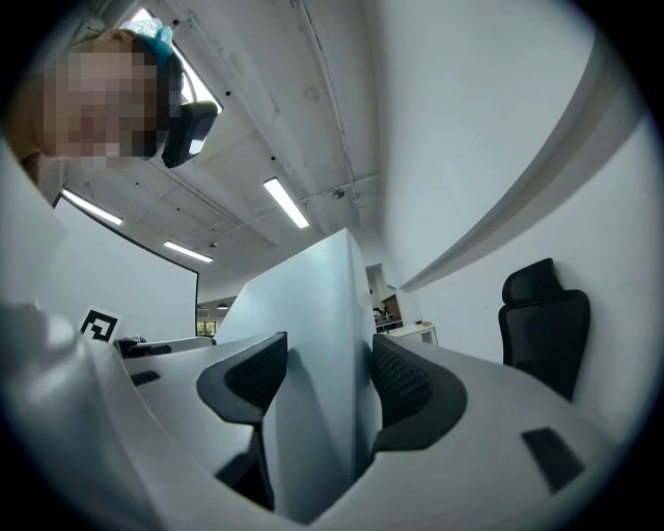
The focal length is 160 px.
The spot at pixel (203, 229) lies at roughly 3.407 metres from the camera.
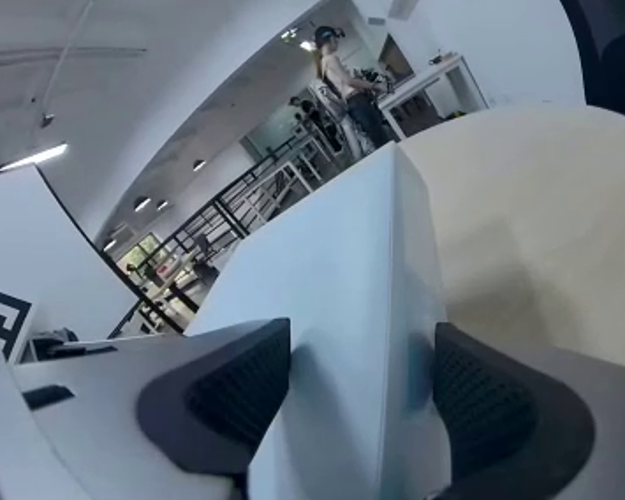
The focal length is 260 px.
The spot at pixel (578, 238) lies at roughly 0.164 metres from the camera.
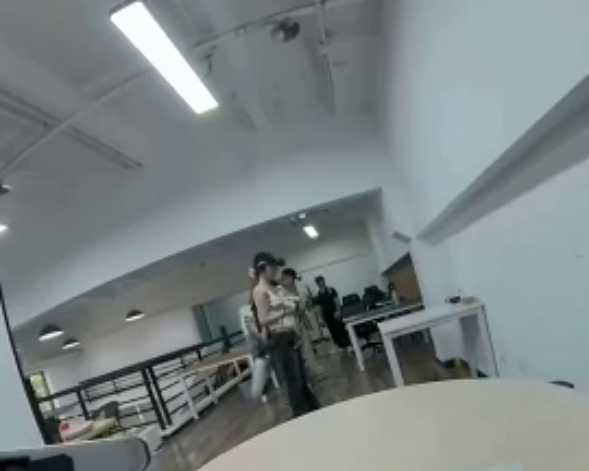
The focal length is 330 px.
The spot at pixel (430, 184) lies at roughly 2.394 metres from the camera.
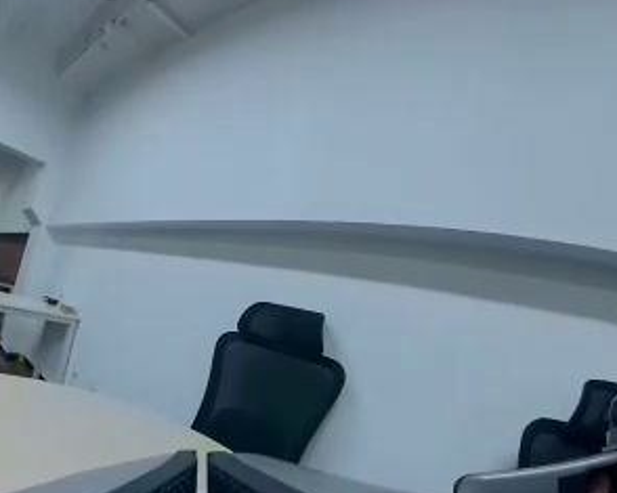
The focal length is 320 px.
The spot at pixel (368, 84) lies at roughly 1.307 metres from the camera.
